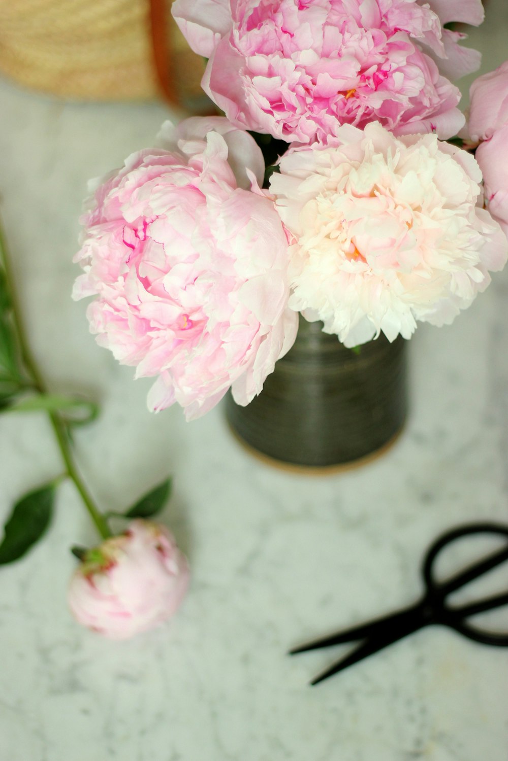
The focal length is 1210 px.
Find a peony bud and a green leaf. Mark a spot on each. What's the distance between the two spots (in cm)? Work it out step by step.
Peony bud: at (129, 581), depth ≈ 64.3 cm
Green leaf: at (59, 406), depth ≈ 74.9 cm
Offset in the image plane ≈ 10.6 cm
Depth offset = 74.9 - 64.3 = 10.6 cm
Distance = √(offset in the image plane² + depth offset²) = √(10.6² + 10.6²) = 15.0 cm
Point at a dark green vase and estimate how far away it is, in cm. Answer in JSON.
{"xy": [326, 402], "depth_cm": 68.1}
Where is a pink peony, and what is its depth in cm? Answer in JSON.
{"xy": [190, 268], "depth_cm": 51.3}
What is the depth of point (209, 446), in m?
0.77
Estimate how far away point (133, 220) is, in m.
0.52
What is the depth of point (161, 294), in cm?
52.2
